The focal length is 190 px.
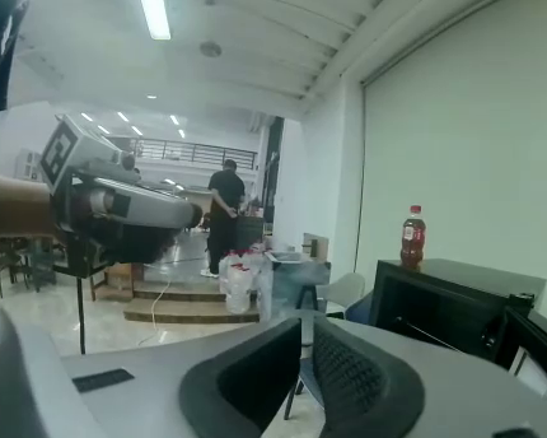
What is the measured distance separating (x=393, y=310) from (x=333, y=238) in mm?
1152

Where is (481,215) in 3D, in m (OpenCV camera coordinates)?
(0.972, -0.021, 0.593)

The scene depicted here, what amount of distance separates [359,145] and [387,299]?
149.8 centimetres

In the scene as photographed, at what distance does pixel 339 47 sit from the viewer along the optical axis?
1.486m

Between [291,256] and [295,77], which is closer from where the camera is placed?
[291,256]

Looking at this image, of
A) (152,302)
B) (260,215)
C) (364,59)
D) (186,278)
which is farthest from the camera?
(260,215)

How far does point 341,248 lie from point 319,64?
2033 millimetres

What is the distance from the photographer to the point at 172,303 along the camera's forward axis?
1.939m

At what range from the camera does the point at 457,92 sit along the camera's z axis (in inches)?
26.64

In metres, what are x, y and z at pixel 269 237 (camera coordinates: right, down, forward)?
(-0.089, 0.350, 3.660)

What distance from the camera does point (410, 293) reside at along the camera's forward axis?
43.4 centimetres

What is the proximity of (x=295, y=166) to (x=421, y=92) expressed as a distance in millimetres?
1917

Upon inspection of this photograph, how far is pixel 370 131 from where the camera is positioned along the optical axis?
146.2 cm

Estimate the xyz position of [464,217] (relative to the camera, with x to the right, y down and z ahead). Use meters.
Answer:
(0.952, -0.015, 0.680)

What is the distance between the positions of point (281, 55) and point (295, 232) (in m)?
2.122

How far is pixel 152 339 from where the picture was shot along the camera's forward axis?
55.48 inches

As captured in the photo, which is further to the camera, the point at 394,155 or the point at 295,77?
the point at 295,77

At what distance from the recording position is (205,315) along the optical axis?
183.4cm

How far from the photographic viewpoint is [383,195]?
1.291 m

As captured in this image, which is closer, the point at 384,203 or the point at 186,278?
the point at 384,203

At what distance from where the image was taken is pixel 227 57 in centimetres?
190.0

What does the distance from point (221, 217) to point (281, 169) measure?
1642mm

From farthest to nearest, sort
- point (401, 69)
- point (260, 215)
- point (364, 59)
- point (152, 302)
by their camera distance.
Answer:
point (260, 215)
point (152, 302)
point (364, 59)
point (401, 69)
